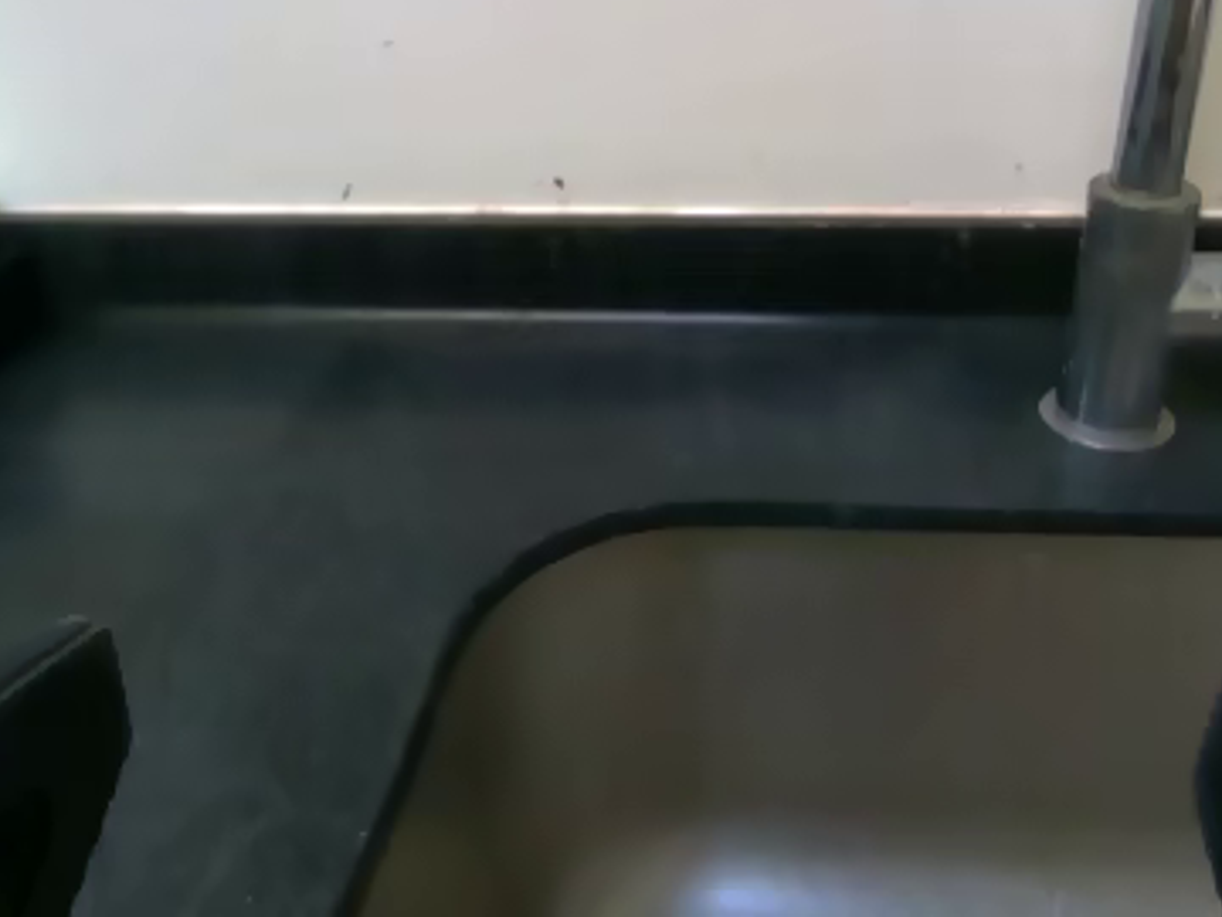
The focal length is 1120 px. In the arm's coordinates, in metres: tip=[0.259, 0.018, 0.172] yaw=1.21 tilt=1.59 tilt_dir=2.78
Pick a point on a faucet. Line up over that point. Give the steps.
Faucet: at (1159, 293)
Spot straight below the gripper: below the picture
Error right in the picture ≈ 0.160 m
Error up in the picture ≈ 0.276 m
Picture right, in the arm's axes = (cos(yaw), sin(yaw)) = (cos(1.21), sin(1.21)) = (0.353, 0.936)
Picture up, in the arm's axes = (-sin(yaw), cos(yaw)) = (-0.936, 0.353)
Move = error right · picture right + error up · picture up = 0.160 · (0.353, 0.936) + 0.276 · (-0.936, 0.353) = (-0.202, 0.247) m
Goal = tip + move = (0.259, 0.018) + (-0.202, 0.247) = (0.057, 0.265) m
Length of the move = √((-0.202)² + 0.247²) = 0.319 m
Lined up to begin with (within 0.02 m)? 0.319 ≥ 0.02, so no
